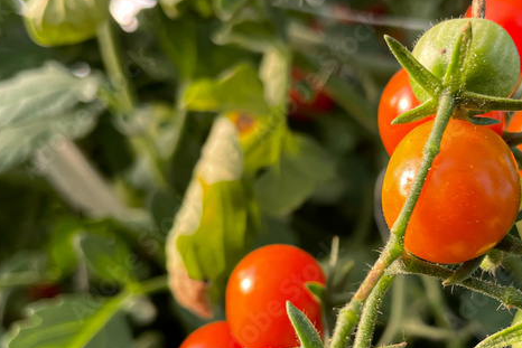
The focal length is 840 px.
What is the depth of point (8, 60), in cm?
31.9
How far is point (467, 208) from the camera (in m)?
0.13
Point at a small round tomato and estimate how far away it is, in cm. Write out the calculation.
Location: (454, 193)
Edges: (431, 261), (476, 125)
Span in pixels = √((476 − 431)² + (261 − 125)²) = 143 px
Real span ≈ 2.3 cm
Distance = focal length × real span / span in pixels = 840 × 2.3 / 143 = 13.5 cm
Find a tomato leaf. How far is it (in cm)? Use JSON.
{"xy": [14, 104], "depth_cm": 25.2}
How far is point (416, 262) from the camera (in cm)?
13.8
